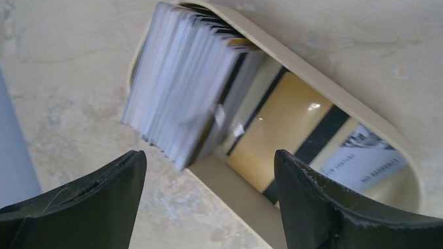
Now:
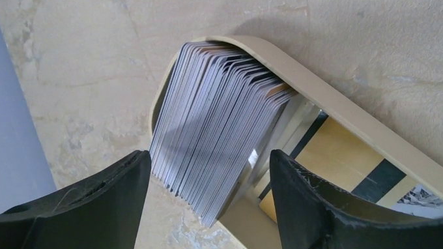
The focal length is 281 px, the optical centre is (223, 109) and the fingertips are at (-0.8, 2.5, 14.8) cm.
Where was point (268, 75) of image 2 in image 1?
[232, 32]
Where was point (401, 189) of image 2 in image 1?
[344, 134]
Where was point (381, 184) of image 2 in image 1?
[328, 131]
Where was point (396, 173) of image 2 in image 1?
[339, 120]
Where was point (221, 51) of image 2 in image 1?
[191, 10]
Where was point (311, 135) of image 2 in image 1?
[272, 91]
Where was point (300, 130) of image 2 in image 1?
[262, 88]
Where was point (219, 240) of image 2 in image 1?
[191, 202]
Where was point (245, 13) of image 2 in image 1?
out of view
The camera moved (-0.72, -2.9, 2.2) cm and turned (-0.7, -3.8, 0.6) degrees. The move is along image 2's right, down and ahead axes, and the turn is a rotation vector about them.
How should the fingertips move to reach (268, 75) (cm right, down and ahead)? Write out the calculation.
Same point in image 1: (232, 32)
Lens distortion: small
Without the rotation = (232, 32) rotated by (0.7, 3.8, -0.6) degrees = (250, 28)
Shift in y = 28 - 75 = -47 px
Pixels from centre = 28 - 109 = -81 px
Depth = (focal length * move down - pixels from centre * move ahead) / shift = (281 * (-2.9) - (-81) * 2.2) / (-47) = (-814.9 - (-178.2)) / (-47) = -636.7 / (-47) = 13.5 cm
Right of the camera = (x - centre x) * depth / focal length = (268 - 223) * 13.5 / 281 = 2.2 cm
Down from the camera = (y - centre y) * depth / focal length = (75 - 109) * 13.5 / 281 = -1.6 cm
Offset = (right, down, depth) - fingertips = (2.2, -1.6, 13.5) - (-0.8, 2.5, 14.8) = (3.0, -4.1, -1.3) cm
If I closed now, would that point be between the fingertips? no
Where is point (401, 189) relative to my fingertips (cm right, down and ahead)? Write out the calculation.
Same point in image 1: (344, 134)
Lens distortion: small
Without the rotation = (344, 134) rotated by (0.7, 3.8, -0.6) degrees = (367, 130)
Shift in y = 130 - 189 = -59 px
Pixels from centre = 130 - 109 = 21 px
Depth = (focal length * move down - pixels from centre * move ahead) / shift = (281 * (-2.9) - 21 * 2.2) / (-59) = (-814.9 - 46.2) / (-59) = -861.1 / (-59) = 14.6 cm
Right of the camera ~ 9.4 cm
Down from the camera ~ 4.2 cm
Offset = (right, down, depth) - fingertips = (9.4, 4.2, 14.6) - (-0.8, 2.5, 14.8) = (10.2, 1.7, -0.2) cm
If I closed now, would that point be between the fingertips? no
